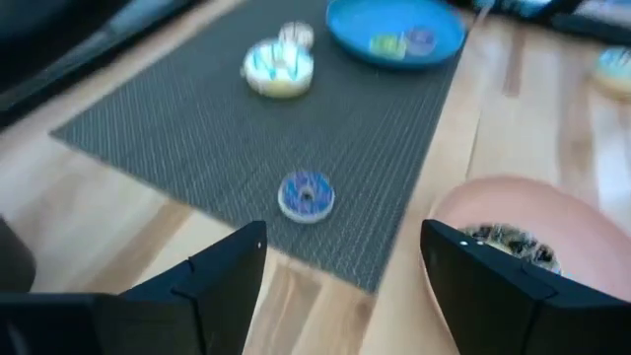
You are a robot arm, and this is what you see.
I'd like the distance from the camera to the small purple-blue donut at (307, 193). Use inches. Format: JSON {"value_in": 11.3}
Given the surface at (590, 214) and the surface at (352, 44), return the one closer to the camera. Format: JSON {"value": "surface at (590, 214)"}
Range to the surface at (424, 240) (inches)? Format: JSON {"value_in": 4.2}
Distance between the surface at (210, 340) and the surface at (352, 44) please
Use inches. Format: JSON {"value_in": 16.5}
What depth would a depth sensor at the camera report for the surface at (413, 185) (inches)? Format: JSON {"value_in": 12.6}
